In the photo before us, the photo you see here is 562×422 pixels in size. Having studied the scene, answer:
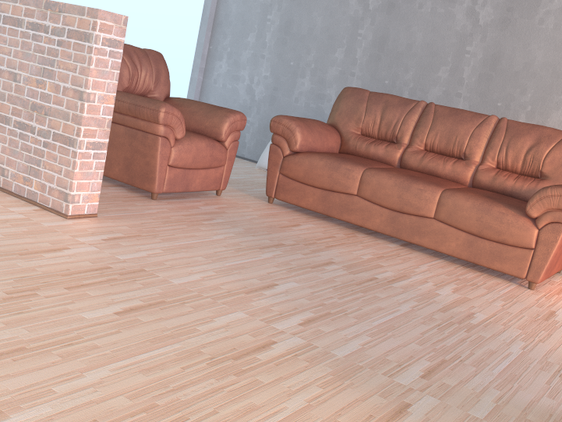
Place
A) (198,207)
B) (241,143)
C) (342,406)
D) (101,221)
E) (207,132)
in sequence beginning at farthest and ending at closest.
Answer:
1. (241,143)
2. (207,132)
3. (198,207)
4. (101,221)
5. (342,406)

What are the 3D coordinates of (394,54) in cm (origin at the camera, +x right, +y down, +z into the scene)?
(104, -143, 641)

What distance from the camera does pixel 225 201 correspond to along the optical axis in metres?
4.87

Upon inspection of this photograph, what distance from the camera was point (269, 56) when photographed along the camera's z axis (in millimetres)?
7119

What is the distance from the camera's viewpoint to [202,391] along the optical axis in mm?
1997

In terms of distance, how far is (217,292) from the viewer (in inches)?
114

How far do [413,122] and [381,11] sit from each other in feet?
5.42

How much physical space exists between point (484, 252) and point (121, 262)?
7.72ft

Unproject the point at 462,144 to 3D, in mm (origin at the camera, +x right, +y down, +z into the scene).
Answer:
(1307, -477, 5058)

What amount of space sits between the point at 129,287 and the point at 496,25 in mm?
4422

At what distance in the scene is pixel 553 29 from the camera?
570 cm

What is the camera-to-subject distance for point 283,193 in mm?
5064

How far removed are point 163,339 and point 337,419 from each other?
2.14ft

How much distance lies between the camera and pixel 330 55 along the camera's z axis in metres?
6.76

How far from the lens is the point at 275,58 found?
7081 mm

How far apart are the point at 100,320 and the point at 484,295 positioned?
2292 millimetres

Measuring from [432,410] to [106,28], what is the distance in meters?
2.35

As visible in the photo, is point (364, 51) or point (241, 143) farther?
point (241, 143)

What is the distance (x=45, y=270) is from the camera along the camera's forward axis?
270cm

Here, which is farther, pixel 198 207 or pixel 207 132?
pixel 207 132

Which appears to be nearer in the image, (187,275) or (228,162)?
(187,275)

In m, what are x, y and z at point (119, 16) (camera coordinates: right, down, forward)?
(-0.81, -0.97, 3.44)

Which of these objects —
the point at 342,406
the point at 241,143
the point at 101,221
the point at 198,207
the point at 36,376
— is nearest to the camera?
the point at 36,376
